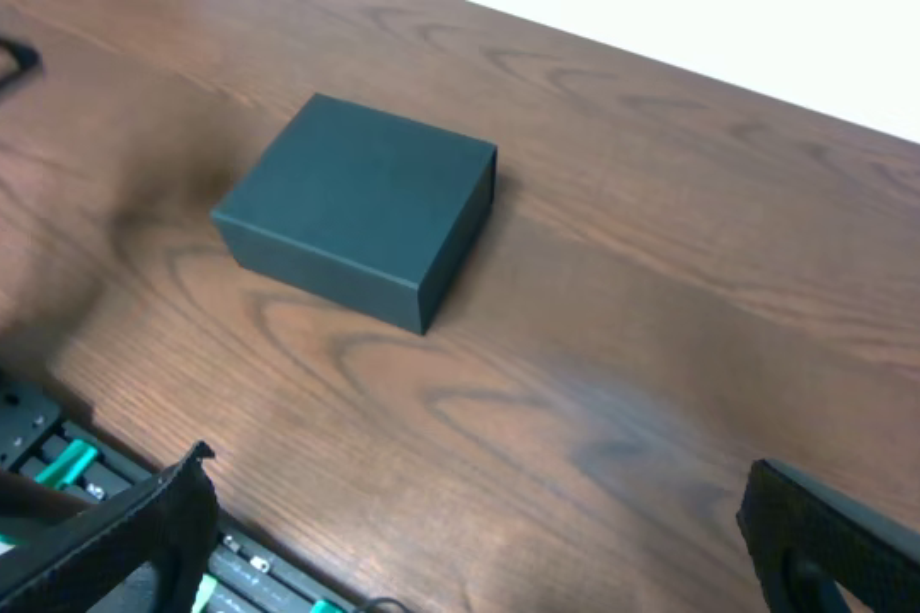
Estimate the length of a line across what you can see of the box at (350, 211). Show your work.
True span ~ 19.1 cm
Endpoints: (318, 294), (388, 114)
Span in the image = sqrt((388 - 318)**2 + (294 - 114)**2) = 193 px
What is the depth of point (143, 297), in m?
0.529
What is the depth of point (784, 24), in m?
0.652
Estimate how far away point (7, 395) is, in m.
0.445
